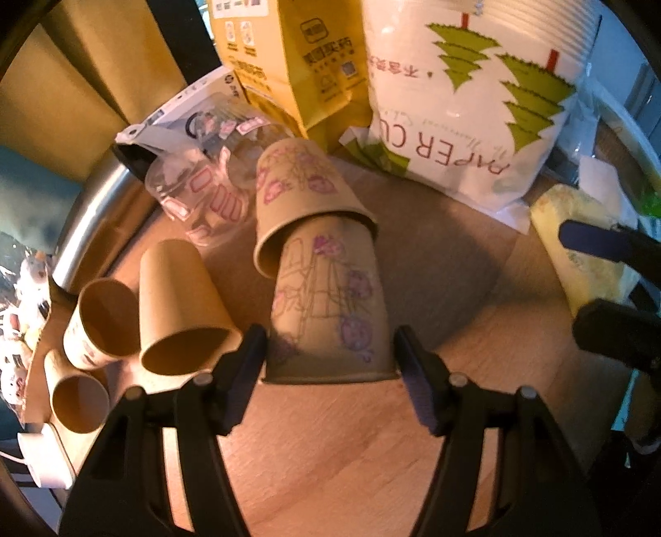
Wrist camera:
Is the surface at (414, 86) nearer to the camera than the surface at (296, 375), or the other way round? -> surface at (296, 375)
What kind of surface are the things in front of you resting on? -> They are resting on a brown wooden tabletop.
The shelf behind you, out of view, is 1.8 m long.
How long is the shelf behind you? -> 1.8 m
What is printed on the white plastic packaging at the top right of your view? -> It has green trees with red trunks and some lettering, which appear upside down.
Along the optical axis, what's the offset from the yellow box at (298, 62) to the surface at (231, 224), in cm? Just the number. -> 6.8
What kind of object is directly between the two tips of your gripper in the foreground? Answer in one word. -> Cup
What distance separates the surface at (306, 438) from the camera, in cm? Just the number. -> 13.9
